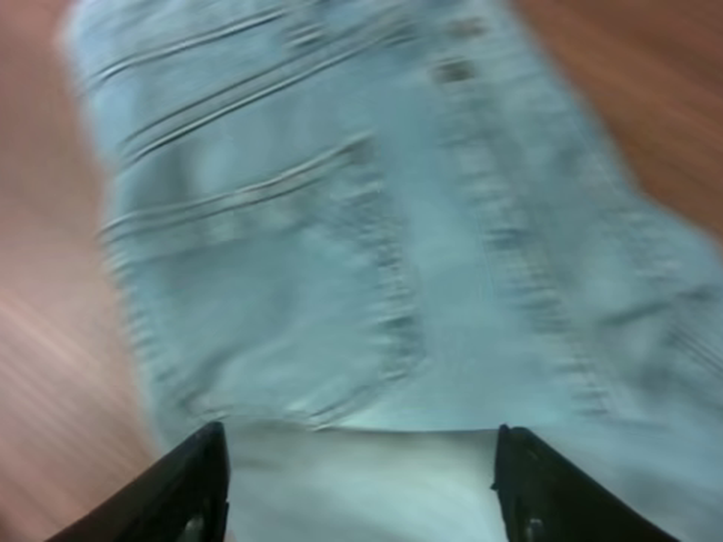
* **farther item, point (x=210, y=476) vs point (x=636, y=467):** point (x=636, y=467)
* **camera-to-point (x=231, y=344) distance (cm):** 26.3
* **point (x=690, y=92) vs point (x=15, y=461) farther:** point (x=15, y=461)
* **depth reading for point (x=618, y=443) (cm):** 23.3
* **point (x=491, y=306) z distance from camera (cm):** 23.9
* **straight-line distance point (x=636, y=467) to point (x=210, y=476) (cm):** 22.5
